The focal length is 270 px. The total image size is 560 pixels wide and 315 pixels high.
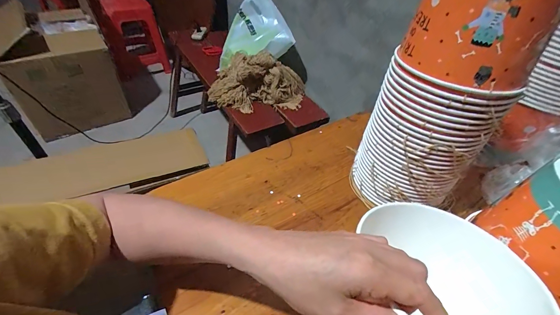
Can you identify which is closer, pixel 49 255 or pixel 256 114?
pixel 49 255

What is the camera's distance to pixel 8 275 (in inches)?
7.65

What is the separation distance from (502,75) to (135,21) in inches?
97.12

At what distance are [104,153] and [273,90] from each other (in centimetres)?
114.4

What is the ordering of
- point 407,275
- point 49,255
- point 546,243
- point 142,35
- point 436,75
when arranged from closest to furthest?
1. point 407,275
2. point 49,255
3. point 546,243
4. point 436,75
5. point 142,35

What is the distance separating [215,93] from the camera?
103.7 cm

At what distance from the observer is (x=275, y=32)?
1144 mm

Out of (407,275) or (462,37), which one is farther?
(462,37)

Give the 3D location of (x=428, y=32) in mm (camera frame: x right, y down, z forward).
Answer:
(168, -142, 304)

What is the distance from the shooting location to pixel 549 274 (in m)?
0.252

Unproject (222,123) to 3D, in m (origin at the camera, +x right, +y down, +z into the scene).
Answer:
(-0.415, -0.247, 1.955)

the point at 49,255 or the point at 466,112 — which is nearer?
the point at 49,255

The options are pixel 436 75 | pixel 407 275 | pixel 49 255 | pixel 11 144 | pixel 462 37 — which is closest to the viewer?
pixel 407 275

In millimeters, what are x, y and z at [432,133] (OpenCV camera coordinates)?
(198, -31, 349)

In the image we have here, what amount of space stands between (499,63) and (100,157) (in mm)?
1802

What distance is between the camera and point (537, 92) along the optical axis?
45.8 cm

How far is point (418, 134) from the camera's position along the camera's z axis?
0.360 meters

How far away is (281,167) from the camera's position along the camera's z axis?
1.741ft

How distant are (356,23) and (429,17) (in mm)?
771

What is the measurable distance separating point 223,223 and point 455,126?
0.300 meters

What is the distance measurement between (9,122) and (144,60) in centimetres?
127.8

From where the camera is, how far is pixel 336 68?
3.622ft

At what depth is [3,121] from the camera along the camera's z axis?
37.55 inches
